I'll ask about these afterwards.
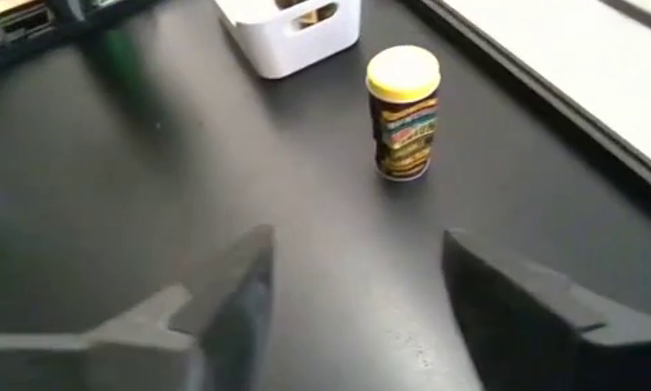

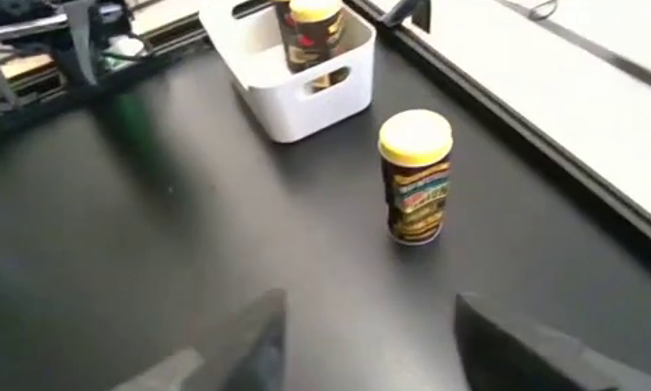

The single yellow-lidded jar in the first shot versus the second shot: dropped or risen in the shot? risen
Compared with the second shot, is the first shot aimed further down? yes
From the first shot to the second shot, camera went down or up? up
